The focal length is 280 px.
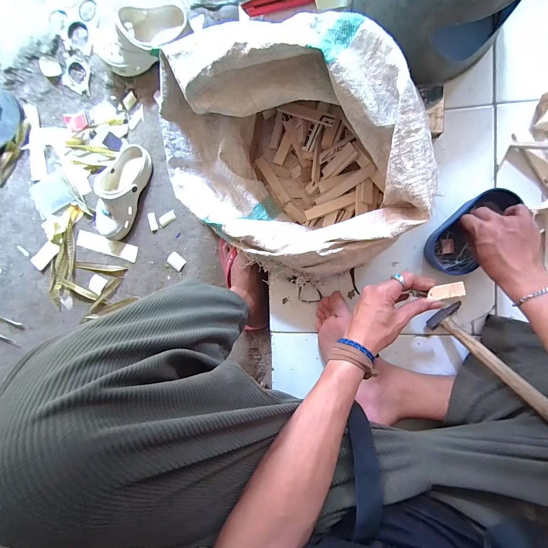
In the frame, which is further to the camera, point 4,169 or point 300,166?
point 4,169

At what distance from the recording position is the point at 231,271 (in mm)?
633

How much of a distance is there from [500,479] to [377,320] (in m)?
0.240

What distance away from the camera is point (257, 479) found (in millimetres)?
284

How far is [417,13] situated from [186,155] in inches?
15.49

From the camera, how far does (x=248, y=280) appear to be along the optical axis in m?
0.571

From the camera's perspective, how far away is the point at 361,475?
0.320 meters

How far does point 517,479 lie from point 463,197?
1.354 ft

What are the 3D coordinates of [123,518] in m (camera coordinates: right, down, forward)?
(-0.112, 0.181, 0.208)

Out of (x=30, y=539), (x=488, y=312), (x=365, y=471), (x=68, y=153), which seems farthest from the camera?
(x=68, y=153)

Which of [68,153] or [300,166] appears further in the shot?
[68,153]

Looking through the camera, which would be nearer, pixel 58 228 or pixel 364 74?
pixel 364 74

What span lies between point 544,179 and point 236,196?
0.517 meters

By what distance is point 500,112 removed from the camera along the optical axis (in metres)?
0.475

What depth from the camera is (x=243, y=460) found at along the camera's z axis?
0.954 ft

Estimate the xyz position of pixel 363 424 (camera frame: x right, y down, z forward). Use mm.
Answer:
(120, 203, 379)

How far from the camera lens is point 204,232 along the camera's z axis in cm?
69.0

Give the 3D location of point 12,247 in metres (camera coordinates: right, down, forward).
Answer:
(-0.757, -0.077, 0.811)

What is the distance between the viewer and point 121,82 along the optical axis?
716mm

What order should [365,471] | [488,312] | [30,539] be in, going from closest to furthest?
[30,539] → [365,471] → [488,312]

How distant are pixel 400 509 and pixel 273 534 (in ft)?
0.547

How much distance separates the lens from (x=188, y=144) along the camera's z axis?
508mm

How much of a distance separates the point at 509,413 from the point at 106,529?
514 mm
